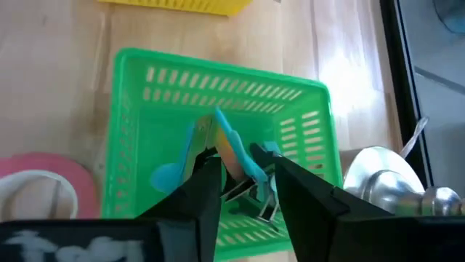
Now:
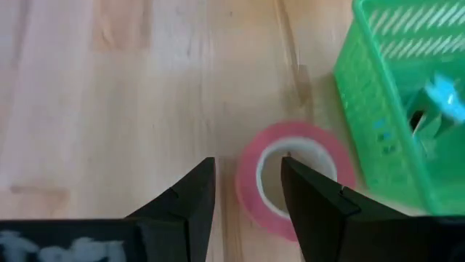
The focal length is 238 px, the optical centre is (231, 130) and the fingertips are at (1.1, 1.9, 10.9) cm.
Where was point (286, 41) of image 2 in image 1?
[99, 67]
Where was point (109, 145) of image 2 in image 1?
out of view
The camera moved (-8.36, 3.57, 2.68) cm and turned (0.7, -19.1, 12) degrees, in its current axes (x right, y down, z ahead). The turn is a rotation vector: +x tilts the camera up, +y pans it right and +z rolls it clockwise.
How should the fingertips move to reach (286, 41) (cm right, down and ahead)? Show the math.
In image 1: (99, 67)
Lens distortion: small
Corrected for the turn = (99, 67) rotated by (-0.7, 19.1, -12) degrees = (181, 95)
Parallax in x = 181 - 286 = -105 px
Pixels from centre = 181 - 231 = -50 px
Depth = (focal length * move right - pixels from centre * move ahead) / parallax = (238 * (-8.36) - (-50) * 2.68) / (-105) = (-1989.68 - (-134)) / (-105) = -1855.68 / (-105) = 17.7 cm
Right of the camera = (x - centre x) * depth / focal length = (286 - 231) * 17.7 / 238 = 4.1 cm
Down from the camera = (y - centre y) * depth / focal length = (41 - 130) * 17.7 / 238 = -6.6 cm
Offset = (right, down, depth) - fingertips = (4.1, -6.6, 17.7) - (1.1, 1.9, 10.9) = (3.0, -8.5, 6.8) cm
If I closed now, would that point be between the fingertips? no
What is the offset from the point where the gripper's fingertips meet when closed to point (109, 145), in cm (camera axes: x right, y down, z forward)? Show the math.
In image 1: out of view, so can't triangulate
Depth: about 14.6 cm
Right of the camera = (x - centre x) * depth / focal length = (109 - 231) * 14.6 / 238 = -7.5 cm
Down from the camera = (y - centre y) * depth / focal length = (145 - 130) * 14.6 / 238 = 0.9 cm
Offset = (right, down, depth) - fingertips = (-7.5, 0.9, 14.6) - (1.1, 1.9, 10.9) = (-8.6, -1.0, 3.7) cm
If I closed now, would that point be between the fingertips? no
